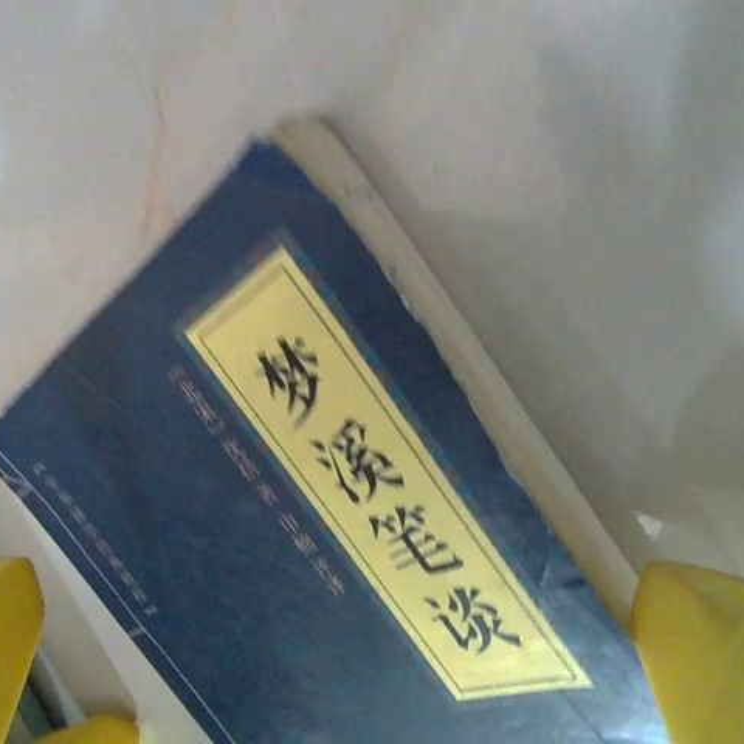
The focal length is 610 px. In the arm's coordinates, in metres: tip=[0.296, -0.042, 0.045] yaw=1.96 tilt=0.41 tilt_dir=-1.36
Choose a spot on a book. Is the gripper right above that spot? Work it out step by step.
Book: pixel (258, 456)
Going straight down, the gripper lands at: (377, 522)
Gap right in the picture ~ -0.024 m
Gap up in the picture ~ 0.008 m
Picture right, in the arm's axes = (cos(yaw), sin(yaw)) = (cos(1.96), sin(1.96)) = (-0.379, 0.925)
Picture up, in the arm's axes = (-sin(yaw), cos(yaw)) = (-0.925, -0.379)
Move = gap right * picture right + gap up * picture up = -0.024 * (-0.379, 0.925) + 0.008 * (-0.925, -0.379) = (0.002, -0.025) m
Goal = tip + move = (0.296, -0.042) + (0.002, -0.025) = (0.298, -0.067) m
Length of the move = sqrt(0.002**2 + (-0.025)**2) = 0.025 m
Lined up (within 0.02 m)? 0.025 >= 0.02, so no
